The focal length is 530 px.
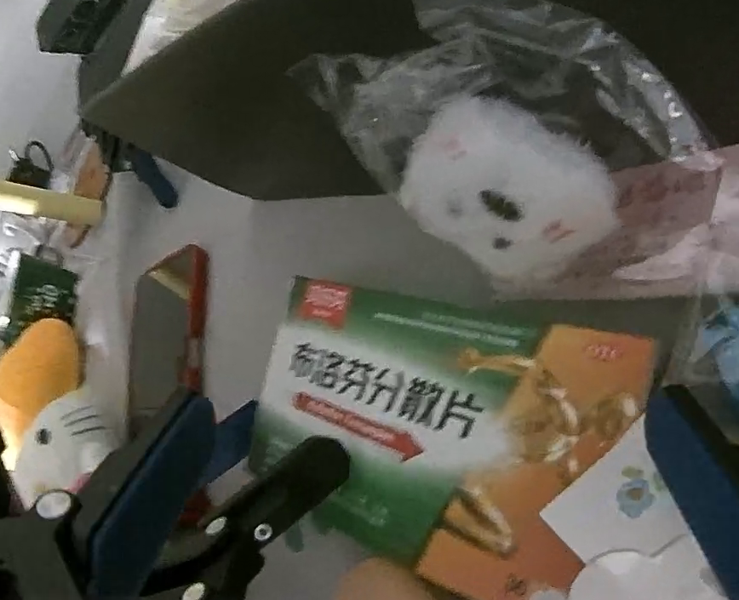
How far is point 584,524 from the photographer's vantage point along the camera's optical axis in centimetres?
11.0

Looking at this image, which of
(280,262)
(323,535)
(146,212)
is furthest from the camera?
(146,212)

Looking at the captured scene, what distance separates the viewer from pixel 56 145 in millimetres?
740

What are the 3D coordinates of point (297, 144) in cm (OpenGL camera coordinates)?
(-2.7, 5.7, -18.6)

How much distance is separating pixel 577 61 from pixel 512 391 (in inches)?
3.40

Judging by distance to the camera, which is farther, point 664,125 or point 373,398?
point 373,398

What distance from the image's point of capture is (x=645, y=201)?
10.6 centimetres

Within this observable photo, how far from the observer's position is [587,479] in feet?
0.371

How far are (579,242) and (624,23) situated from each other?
55mm

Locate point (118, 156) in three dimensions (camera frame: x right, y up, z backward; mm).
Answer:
(-195, 103, -355)

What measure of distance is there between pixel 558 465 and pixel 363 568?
3.10 inches

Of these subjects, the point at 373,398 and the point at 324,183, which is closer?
the point at 373,398

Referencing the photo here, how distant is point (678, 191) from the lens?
0.101 metres

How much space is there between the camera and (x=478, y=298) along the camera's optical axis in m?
0.179

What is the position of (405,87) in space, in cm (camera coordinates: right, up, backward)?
(0.8, 4.8, -11.2)

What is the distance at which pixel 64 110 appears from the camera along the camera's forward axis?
2.419ft

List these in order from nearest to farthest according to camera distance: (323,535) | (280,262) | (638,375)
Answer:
(638,375)
(323,535)
(280,262)

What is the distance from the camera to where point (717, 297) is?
9.9cm

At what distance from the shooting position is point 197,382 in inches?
10.93

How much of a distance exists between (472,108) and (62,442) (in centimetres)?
30.5

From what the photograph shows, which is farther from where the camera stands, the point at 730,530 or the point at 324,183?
the point at 324,183

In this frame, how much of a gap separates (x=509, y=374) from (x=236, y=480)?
16.0 centimetres

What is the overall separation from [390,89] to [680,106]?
6.6 cm
